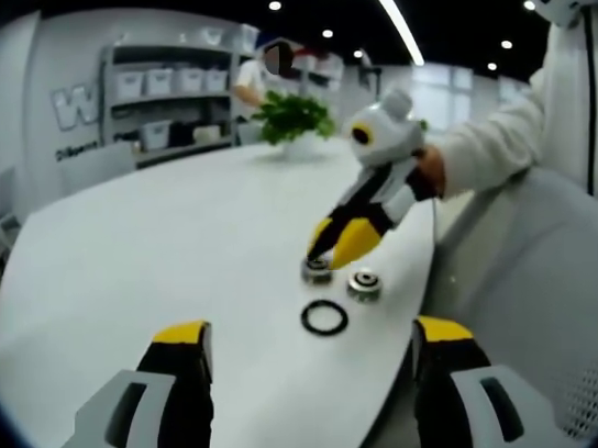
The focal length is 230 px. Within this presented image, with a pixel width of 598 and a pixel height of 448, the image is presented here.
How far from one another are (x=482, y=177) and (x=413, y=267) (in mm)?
161

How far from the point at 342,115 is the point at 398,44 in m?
2.153

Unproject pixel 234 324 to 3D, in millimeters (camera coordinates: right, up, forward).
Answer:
(-67, -104, 220)

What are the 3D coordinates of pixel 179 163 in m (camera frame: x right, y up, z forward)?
(-0.589, 0.294, 1.013)

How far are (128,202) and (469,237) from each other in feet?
2.604

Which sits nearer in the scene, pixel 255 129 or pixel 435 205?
pixel 435 205

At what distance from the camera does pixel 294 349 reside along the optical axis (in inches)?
7.68

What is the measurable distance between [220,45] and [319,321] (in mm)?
3041

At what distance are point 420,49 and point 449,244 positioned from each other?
5.208 metres

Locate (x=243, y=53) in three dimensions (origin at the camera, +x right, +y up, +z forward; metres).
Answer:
(-0.664, 1.970, 2.121)

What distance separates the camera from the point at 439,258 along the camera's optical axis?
344 mm

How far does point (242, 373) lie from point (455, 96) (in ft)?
16.986

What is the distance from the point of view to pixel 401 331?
0.207m

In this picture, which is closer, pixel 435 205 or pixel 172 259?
pixel 172 259

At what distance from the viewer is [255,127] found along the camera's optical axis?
1.433m

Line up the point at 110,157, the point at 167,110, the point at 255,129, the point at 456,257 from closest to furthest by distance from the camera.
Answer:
the point at 456,257, the point at 110,157, the point at 255,129, the point at 167,110

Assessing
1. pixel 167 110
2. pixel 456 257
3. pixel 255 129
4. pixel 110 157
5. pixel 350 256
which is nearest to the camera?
pixel 350 256

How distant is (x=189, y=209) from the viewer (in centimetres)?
49.3

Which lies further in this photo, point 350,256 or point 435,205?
point 435,205

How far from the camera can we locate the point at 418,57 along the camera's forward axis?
341.5 cm

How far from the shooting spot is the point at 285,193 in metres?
0.581

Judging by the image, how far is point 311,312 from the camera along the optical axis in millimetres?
239

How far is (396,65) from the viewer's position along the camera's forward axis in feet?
12.435
